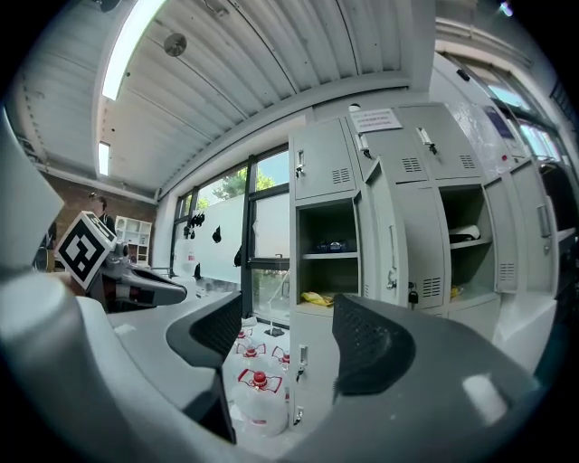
real distance the spot at pixel (231, 198) to the lockers located at (397, 208): 2.10 m.
depth to the lockers located at (397, 208): 0.22 m.
far object the spot at pixel (197, 284) vs the spot at pixel (397, 146): The spot at pixel (197, 284).
the spot at pixel (193, 237) camera distance: 2.38 m.
camera proximity the spot at pixel (231, 198) vs the spot at pixel (271, 247): The spot at pixel (271, 247).
the spot at pixel (290, 116) z distance from camera: 1.31 m.
the spot at pixel (199, 124) camera distance: 1.46 m.
